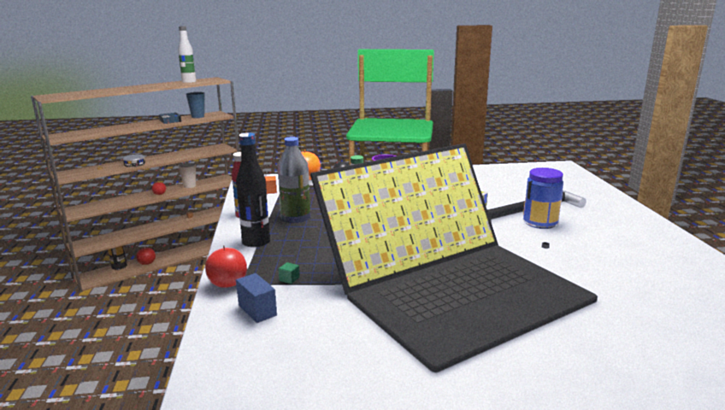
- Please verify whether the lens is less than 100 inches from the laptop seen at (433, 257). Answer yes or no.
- Yes.
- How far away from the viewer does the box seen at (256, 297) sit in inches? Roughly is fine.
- 34 inches, roughly.
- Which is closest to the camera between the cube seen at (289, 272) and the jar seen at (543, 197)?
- I'd say the cube.
